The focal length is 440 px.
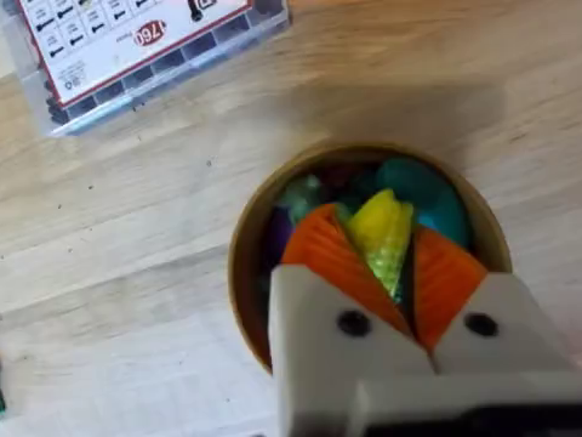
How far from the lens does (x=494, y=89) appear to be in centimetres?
31.2

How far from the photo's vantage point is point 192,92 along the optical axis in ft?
1.138

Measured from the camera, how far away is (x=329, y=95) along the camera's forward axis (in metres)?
0.329

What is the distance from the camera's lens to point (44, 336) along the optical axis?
0.374 metres

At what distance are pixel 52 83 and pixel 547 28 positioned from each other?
356mm

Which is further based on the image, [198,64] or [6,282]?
[6,282]

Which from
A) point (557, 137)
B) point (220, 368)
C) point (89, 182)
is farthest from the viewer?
point (89, 182)

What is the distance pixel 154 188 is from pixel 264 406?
0.192 m

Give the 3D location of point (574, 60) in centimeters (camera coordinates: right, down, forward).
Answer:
(18.6, -10.4, 30.4)

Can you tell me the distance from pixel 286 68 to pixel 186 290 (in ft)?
0.622

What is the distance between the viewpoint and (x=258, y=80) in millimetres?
337

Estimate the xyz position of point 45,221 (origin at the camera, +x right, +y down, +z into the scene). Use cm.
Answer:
(-21.7, 0.3, 37.7)

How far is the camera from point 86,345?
1.197 ft

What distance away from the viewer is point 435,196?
0.221m

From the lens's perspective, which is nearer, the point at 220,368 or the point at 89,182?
the point at 220,368

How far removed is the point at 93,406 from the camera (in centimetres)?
35.8

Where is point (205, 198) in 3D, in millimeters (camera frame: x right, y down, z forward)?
(-68, -16, 348)

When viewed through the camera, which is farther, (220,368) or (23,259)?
(23,259)

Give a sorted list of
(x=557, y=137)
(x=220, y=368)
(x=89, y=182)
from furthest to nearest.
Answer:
(x=89, y=182) > (x=220, y=368) > (x=557, y=137)

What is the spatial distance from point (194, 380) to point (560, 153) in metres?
0.309

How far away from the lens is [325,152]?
0.229 m

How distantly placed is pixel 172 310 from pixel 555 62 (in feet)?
1.074

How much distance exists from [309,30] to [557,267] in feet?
0.782
